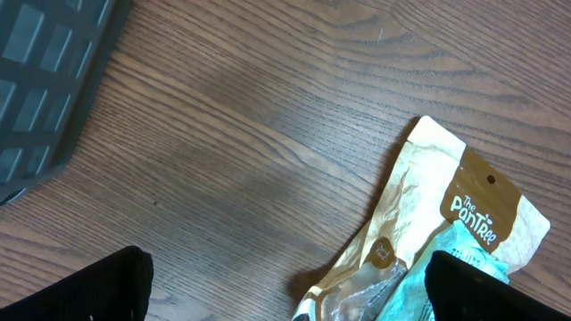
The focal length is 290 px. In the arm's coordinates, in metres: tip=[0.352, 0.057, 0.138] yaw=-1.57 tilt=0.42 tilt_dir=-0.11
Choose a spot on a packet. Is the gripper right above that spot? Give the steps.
Packet: pixel (444, 188)
Spot straight below the gripper: (276, 194)
Gap right in the picture ~ 0.130 m
Gap up in the picture ~ 0.009 m
Picture right, in the arm's axes = (cos(yaw), sin(yaw)) = (cos(-1.57), sin(-1.57)) = (0.001, -1.000)
Picture up, in the arm's axes = (-sin(yaw), cos(yaw)) = (1.000, 0.001)
Move = gap right * picture right + gap up * picture up = 0.130 * (0.001, -1.000) + 0.009 * (1.000, 0.001) = (0.009, -0.130) m
New position = tip + move = (0.352, 0.057) + (0.009, -0.130) = (0.361, -0.073) m
Length of the move = sqrt(0.009**2 + (-0.130)**2) = 0.130 m
Lined up (within 0.02 m)? 0.130 >= 0.02, so no
